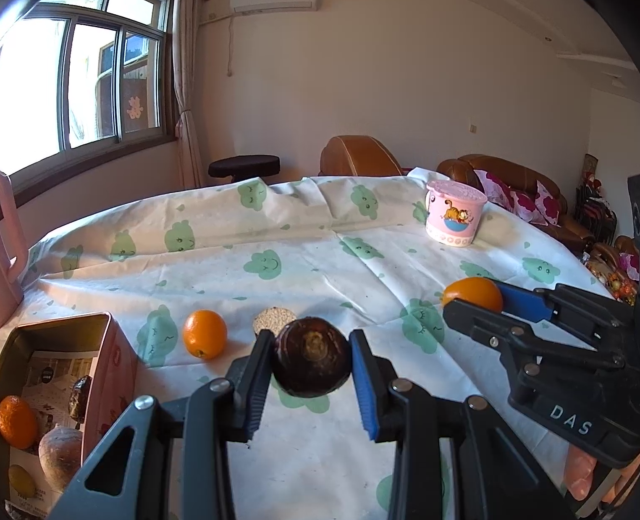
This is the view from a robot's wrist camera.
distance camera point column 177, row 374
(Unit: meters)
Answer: 0.157 meters
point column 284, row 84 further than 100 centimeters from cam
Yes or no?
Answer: yes
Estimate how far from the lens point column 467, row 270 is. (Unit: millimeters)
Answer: 305 millimeters
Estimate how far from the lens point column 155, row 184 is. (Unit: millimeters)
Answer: 1611 millimeters
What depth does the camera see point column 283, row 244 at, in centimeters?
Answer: 33.8 centimeters
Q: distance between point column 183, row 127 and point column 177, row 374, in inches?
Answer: 90.0 inches
